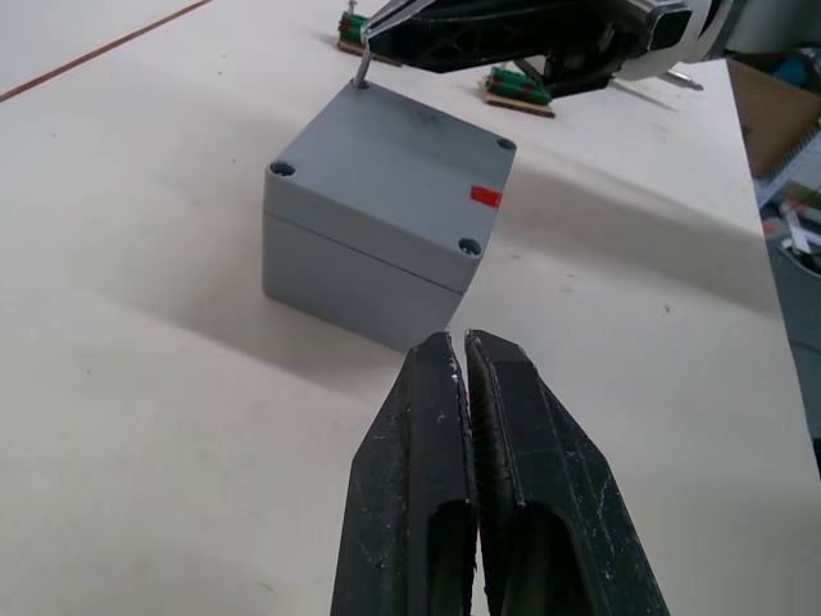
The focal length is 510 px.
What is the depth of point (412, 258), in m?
0.158
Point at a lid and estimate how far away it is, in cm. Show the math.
Position in the image: (385, 159)
Opposite edges: (298, 138), (494, 221)
Apparent span = sqrt((494 - 298)^2 + (221 - 138)^2) = 213 px
Actual span ≈ 6.9 cm
Depth = focal length * actual span / apparent span = 510 * 6.9 / 213 = 16.5 cm
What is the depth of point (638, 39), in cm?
18.0
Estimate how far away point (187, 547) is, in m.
0.131
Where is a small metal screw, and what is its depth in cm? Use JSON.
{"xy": [364, 68], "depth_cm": 19.2}
